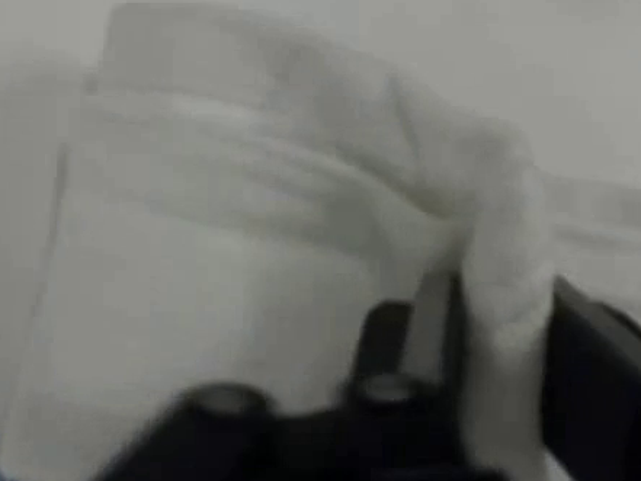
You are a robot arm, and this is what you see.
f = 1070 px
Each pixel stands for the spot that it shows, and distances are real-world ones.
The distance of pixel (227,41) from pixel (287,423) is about nine centimetres.
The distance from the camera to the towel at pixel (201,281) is nineteen centimetres.
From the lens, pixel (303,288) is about nineteen centimetres away.
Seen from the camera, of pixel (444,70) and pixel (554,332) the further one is pixel (444,70).
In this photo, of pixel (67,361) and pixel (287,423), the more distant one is pixel (67,361).
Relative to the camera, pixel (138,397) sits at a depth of nineteen centimetres.
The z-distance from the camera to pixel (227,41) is twenty centimetres.
